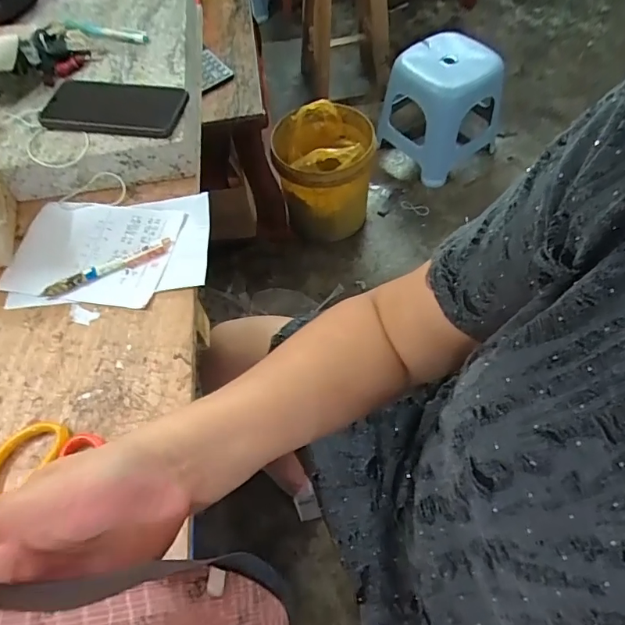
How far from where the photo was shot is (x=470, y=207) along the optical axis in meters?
1.473

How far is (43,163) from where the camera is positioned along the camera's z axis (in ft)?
1.699

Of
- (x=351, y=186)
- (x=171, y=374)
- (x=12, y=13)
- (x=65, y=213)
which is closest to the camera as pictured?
(x=171, y=374)

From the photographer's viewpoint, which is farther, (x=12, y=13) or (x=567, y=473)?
(x=12, y=13)

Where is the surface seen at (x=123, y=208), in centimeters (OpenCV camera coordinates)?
(-21.8, -12.0, 53.6)

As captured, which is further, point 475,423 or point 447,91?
point 447,91

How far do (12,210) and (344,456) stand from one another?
0.474 meters

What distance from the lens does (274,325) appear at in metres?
0.620

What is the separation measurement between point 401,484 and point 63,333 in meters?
0.367

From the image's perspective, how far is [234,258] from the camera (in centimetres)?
130.4

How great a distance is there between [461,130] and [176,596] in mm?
1444

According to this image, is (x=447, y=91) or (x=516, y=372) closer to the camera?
(x=516, y=372)

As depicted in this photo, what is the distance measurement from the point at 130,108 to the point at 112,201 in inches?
5.52

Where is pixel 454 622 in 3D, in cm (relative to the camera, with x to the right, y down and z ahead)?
(9.9, 21.6, 32.4)

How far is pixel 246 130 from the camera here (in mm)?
1054

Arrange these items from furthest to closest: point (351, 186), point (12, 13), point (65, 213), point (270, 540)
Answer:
point (351, 186) > point (270, 540) > point (12, 13) > point (65, 213)

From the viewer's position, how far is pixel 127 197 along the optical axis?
55.3cm

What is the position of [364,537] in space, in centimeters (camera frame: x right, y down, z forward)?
(5.4, 23.4, 48.4)

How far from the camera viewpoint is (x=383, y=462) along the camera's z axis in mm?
511

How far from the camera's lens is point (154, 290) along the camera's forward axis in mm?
478

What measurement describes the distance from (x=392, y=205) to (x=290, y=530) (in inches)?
37.64

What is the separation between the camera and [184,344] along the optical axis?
0.445 m

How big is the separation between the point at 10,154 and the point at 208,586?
0.516 metres
